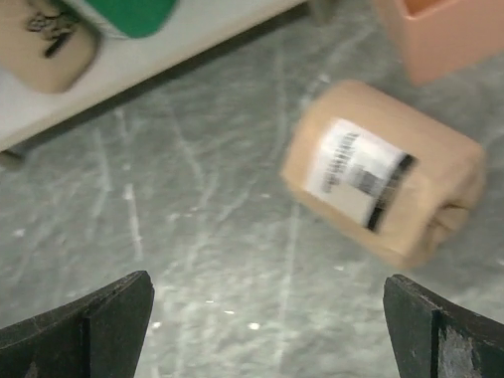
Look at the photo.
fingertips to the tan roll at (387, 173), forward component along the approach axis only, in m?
Close to 0.11 metres.

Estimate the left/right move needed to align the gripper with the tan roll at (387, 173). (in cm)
For the tan roll at (387, 173): 7 centimetres right.

